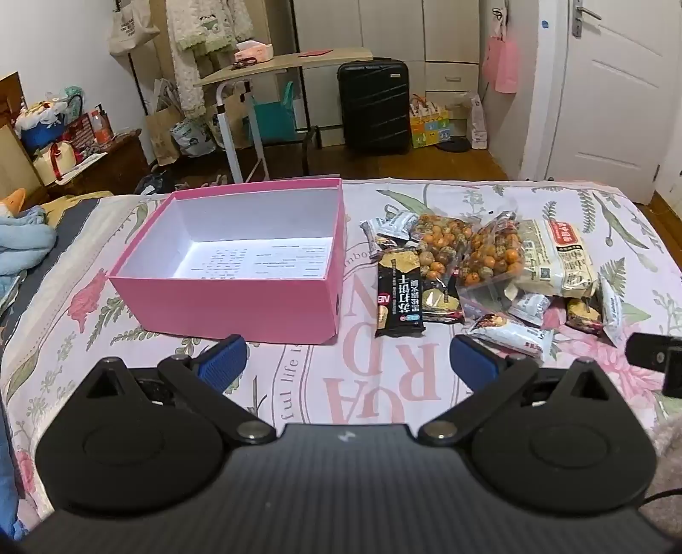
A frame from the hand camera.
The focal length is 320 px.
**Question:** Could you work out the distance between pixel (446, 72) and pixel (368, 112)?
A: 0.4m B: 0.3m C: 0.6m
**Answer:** C

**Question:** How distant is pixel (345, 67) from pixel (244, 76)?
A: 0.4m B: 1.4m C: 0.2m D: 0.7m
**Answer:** D

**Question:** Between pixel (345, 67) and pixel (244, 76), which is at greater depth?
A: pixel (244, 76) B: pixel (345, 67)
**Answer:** B

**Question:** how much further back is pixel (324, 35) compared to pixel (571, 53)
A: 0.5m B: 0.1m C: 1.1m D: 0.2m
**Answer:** A

